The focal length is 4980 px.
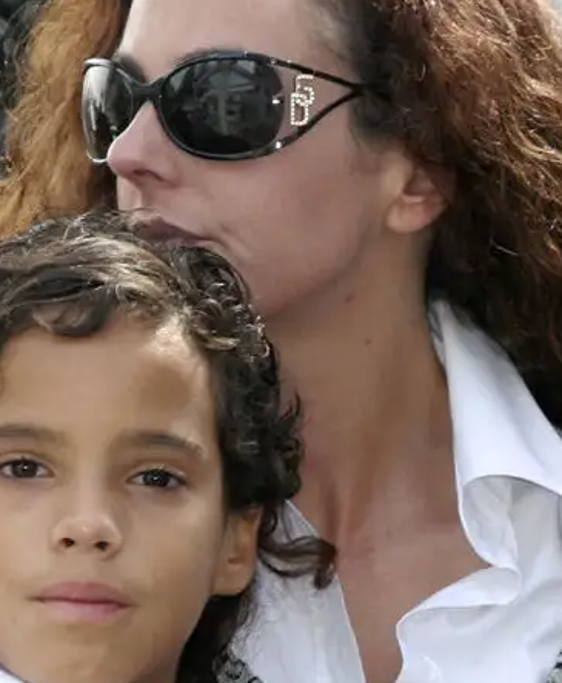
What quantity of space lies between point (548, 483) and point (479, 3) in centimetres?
68

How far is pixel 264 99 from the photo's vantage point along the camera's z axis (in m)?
5.47

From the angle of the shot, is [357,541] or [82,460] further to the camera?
[357,541]

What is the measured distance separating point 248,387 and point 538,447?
2.28ft

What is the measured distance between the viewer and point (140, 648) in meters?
4.70

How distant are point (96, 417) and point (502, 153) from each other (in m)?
1.35

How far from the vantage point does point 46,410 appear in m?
4.66

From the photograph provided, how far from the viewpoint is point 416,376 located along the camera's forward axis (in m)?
5.94

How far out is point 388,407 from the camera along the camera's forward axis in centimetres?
589

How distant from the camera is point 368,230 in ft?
18.9

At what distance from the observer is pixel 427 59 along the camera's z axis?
5.71 m

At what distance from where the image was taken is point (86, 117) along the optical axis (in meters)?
5.75

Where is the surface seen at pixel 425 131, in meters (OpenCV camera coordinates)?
(0.17, -0.24, 5.76)

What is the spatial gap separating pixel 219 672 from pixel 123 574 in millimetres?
816

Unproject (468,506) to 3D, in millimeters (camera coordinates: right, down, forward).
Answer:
(212, 186, 5616)

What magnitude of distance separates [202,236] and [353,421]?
0.48m

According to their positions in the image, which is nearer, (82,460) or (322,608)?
(82,460)

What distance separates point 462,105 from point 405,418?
390 mm

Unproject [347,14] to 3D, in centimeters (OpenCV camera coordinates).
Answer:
(8, -37, 567)

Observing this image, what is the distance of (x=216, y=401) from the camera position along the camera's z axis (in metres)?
4.93
